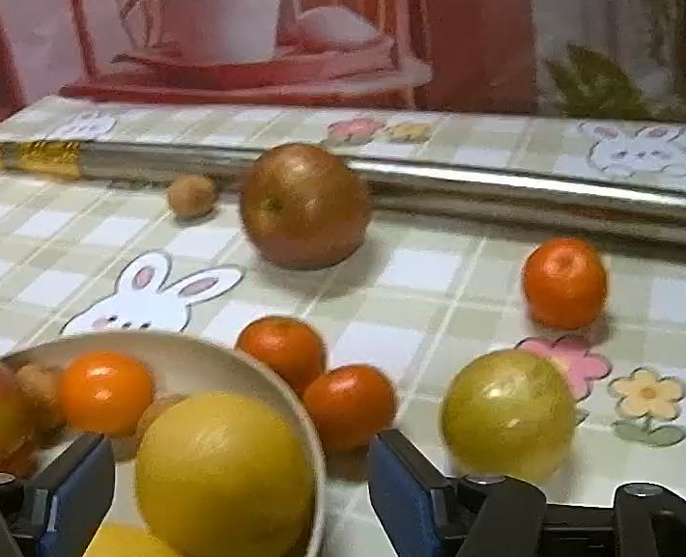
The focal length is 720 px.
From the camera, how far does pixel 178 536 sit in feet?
0.635

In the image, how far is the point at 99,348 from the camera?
30.3 cm

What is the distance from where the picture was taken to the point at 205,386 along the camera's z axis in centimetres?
28.2

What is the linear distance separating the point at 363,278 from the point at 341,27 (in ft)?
1.447

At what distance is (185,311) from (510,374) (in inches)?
7.34

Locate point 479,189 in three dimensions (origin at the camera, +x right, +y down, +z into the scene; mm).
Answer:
(72, -46, 373)

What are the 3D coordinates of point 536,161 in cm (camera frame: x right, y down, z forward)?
(12.3, -7.2, 44.0)

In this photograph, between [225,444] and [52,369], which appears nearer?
[225,444]

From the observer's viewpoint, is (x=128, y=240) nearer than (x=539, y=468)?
No

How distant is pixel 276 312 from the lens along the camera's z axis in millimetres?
350

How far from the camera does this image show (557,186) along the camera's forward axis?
0.354 metres

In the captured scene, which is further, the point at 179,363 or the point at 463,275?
the point at 463,275

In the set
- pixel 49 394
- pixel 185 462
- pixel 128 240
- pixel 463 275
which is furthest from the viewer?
pixel 128 240

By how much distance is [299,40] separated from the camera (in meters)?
0.740

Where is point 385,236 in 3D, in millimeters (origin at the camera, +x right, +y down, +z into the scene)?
(23, -23, 391)

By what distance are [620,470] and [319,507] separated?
0.364 ft

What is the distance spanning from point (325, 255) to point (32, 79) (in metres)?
0.693

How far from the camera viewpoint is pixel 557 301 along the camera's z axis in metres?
0.294

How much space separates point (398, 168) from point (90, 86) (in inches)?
23.62

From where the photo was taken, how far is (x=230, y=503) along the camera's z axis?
0.191 meters

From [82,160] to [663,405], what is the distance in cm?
41.9

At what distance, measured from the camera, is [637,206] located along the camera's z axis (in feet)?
1.099

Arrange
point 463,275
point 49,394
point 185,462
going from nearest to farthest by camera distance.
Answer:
point 185,462
point 49,394
point 463,275
